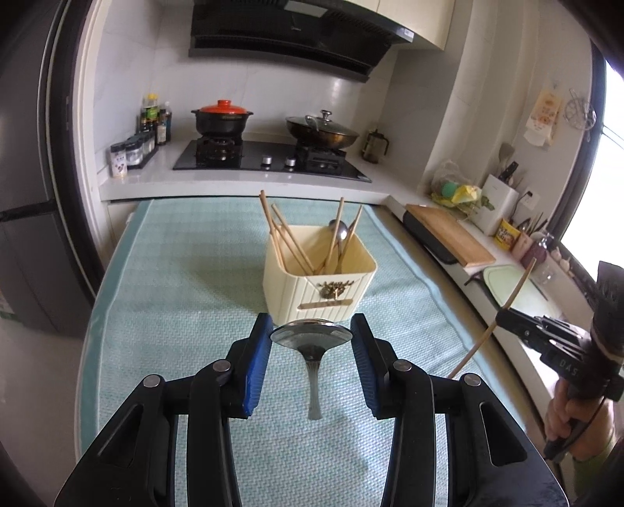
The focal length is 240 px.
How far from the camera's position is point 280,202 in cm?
73.5

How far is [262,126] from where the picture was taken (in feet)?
3.610

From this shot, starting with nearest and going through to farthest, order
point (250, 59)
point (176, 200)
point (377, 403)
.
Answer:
point (377, 403)
point (176, 200)
point (250, 59)

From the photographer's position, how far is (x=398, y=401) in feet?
0.214

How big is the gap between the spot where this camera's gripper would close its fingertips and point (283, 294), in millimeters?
224

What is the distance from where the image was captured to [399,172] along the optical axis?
1.116 m

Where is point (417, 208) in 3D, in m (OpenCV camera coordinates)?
(0.376, -0.174, 0.775)

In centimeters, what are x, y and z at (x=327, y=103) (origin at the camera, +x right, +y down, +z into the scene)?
(9.3, -83.1, 110.5)

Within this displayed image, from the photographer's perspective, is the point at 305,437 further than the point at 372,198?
No

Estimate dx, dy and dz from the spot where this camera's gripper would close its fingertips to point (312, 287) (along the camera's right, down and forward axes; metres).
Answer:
(0.004, 0.007, 0.217)

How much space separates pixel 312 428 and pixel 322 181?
0.740 metres

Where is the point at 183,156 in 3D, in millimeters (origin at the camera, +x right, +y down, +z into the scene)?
(-479, -386, 765)

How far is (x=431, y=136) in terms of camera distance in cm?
88.4

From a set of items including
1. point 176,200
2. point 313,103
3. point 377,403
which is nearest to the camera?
point 377,403

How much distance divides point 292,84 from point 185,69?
547 mm

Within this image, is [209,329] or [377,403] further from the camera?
[209,329]

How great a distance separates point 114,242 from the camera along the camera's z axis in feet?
2.144

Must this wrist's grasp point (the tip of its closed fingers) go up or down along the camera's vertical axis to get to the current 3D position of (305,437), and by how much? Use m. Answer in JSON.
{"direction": "down", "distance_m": 0.211}

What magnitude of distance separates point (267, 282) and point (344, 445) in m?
0.294

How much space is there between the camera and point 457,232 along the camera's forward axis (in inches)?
28.26

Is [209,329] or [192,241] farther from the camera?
[192,241]

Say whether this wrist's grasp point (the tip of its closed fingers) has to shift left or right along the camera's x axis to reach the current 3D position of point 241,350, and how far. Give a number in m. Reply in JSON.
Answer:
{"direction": "left", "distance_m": 0.028}

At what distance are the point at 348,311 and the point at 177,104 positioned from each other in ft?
3.914

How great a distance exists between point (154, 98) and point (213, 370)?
1221mm

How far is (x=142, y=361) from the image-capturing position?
281 millimetres

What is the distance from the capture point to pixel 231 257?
510 mm

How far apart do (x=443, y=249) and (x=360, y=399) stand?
1.668ft
